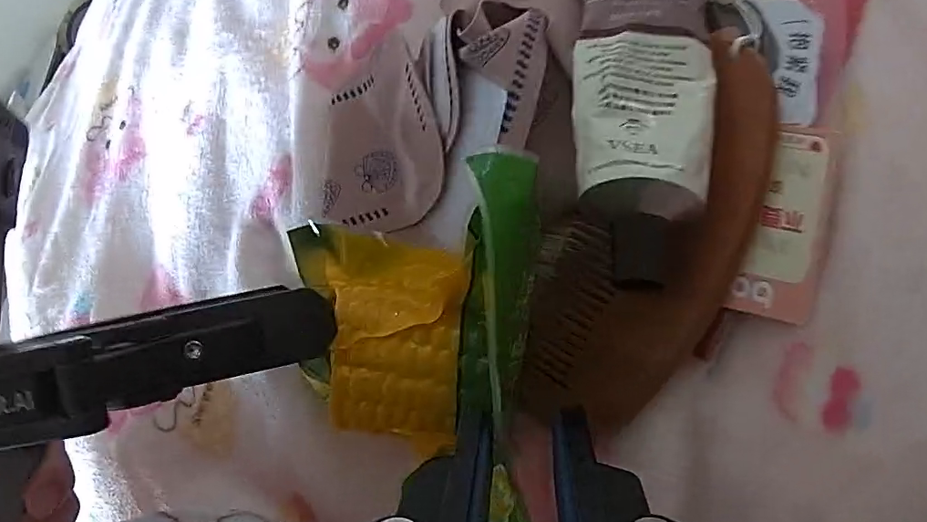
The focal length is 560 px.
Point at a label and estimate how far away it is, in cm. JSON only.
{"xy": [642, 90], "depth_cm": 13.4}
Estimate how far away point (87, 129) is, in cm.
30.9
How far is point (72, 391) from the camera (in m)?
0.087
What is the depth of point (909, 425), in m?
0.114
